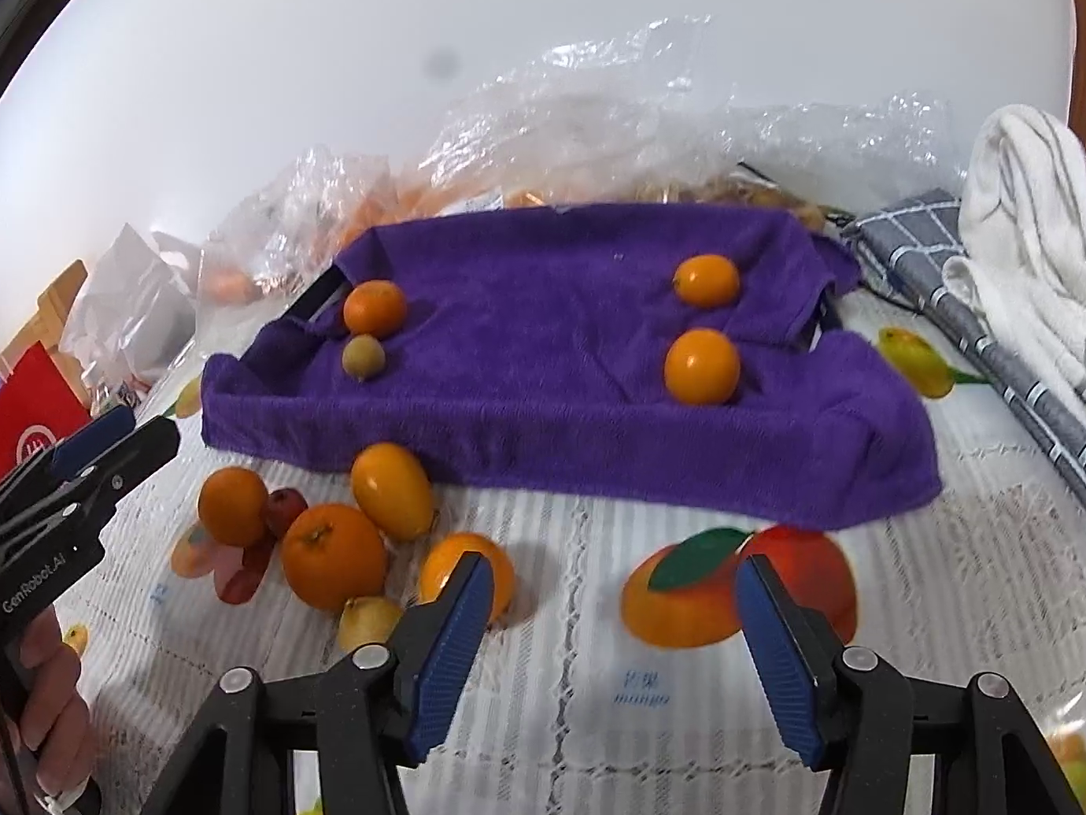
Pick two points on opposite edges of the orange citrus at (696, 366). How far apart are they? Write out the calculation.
Actual size ≈ 3.2 cm
Opposite edges: (664, 366), (740, 366)
Size in pixels = 740 - 664 = 76 px
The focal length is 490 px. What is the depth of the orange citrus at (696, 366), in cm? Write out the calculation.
Depth = focal length · actual size / size in pixels = 490 · 3.2 / 76 = 20.6 cm
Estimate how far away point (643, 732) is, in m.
0.128
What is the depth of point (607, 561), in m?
0.171
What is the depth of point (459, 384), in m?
0.236
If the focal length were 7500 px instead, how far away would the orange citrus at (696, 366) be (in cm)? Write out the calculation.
Depth = focal length · actual size / size in pixels = 7500 · 3.2 / 76 = 315.8 cm
